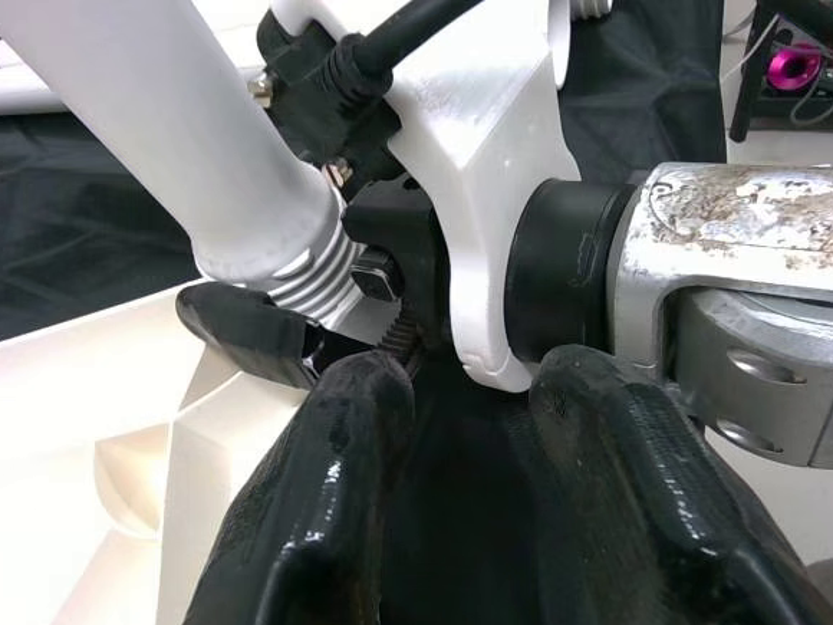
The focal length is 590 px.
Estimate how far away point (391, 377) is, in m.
0.096
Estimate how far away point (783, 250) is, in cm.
9.1
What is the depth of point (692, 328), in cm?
9.9
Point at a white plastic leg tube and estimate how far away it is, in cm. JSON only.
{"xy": [140, 68], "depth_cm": 9.4}
